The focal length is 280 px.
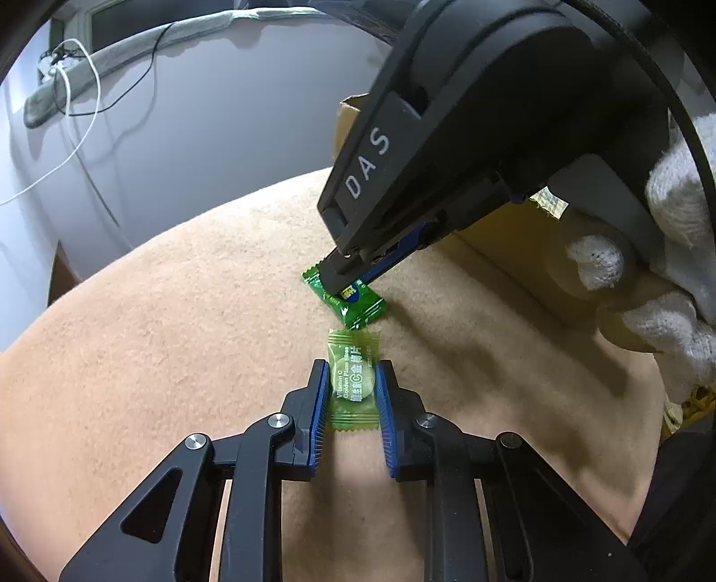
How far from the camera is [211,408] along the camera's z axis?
0.358 feet

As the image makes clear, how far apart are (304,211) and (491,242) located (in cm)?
13.6

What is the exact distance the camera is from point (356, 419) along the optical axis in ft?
0.364

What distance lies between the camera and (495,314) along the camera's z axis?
0.161 m

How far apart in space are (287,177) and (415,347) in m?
0.674

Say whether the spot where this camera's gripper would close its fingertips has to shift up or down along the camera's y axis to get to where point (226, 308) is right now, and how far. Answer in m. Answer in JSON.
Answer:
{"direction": "up", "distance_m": 0.028}

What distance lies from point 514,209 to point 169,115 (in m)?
0.591

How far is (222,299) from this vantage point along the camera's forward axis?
143 mm

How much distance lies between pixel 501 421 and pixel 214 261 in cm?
19.2

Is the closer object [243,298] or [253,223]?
[243,298]

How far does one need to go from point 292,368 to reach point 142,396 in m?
0.084

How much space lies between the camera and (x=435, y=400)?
0.125 meters

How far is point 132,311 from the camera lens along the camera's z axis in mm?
129

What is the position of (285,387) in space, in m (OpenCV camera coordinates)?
(-0.032, 0.042, 0.121)

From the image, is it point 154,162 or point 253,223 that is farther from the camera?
point 154,162

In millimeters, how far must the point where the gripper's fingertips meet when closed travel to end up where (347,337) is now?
15

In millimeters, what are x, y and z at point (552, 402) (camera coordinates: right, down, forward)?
(122, 65, 127)

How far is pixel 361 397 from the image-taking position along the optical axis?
0.115 metres

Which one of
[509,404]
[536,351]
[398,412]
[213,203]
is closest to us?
[398,412]

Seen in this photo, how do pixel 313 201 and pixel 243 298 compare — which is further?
pixel 313 201

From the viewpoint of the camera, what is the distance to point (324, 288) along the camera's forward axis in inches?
5.93

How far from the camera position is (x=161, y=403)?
104mm

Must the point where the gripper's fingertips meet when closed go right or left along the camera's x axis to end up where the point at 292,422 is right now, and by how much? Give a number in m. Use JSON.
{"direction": "left", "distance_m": 0.018}

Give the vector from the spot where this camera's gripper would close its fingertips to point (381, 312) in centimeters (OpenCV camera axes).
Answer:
(1.6, -2.6, 2.1)

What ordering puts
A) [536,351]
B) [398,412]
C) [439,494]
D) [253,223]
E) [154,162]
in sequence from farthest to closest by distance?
[154,162], [253,223], [536,351], [398,412], [439,494]

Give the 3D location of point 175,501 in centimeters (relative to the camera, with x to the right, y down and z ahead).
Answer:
(-4.2, 4.9, 4.1)
